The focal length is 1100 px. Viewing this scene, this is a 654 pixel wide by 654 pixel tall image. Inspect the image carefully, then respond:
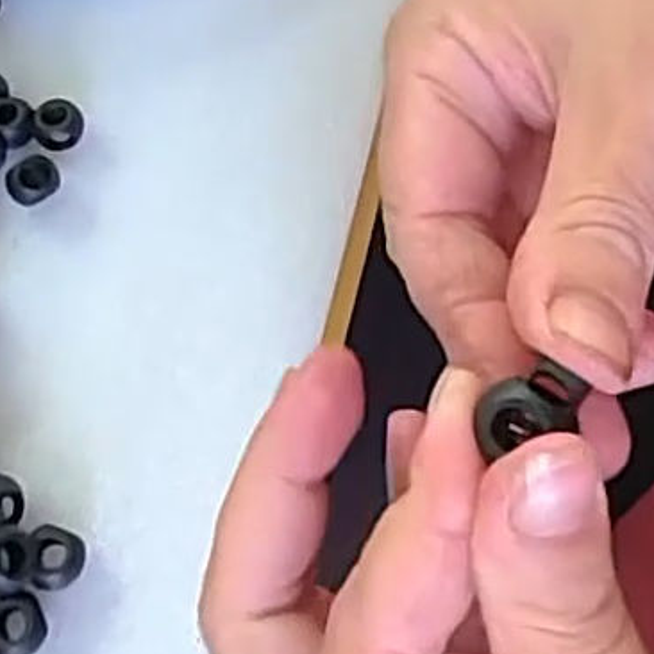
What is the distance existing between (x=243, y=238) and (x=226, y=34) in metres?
0.079

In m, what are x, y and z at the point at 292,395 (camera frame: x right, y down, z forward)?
(-0.007, 0.012, 0.202)

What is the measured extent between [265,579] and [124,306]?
0.133 meters

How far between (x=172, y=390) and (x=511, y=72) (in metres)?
0.148

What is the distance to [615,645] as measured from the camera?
0.175 m

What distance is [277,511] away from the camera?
0.668 ft

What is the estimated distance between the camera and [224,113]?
34.8 centimetres

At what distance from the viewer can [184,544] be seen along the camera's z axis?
0.981ft

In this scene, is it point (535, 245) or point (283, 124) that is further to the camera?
point (283, 124)

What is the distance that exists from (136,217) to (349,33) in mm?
102

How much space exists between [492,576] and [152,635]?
140mm

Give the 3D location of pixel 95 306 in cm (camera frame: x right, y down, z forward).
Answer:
(-6.7, -0.6, 31.8)

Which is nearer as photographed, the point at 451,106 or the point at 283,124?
the point at 451,106

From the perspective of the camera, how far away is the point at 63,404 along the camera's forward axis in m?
0.310

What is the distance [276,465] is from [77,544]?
109mm

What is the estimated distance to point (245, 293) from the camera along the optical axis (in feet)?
1.055

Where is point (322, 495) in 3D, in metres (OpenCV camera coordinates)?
(-0.001, 0.029, 0.207)

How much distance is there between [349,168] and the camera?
0.344 meters

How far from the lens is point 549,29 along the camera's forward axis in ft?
0.659

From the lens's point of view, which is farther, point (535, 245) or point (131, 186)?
point (131, 186)

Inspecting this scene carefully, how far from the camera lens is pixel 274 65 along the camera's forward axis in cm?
36.0
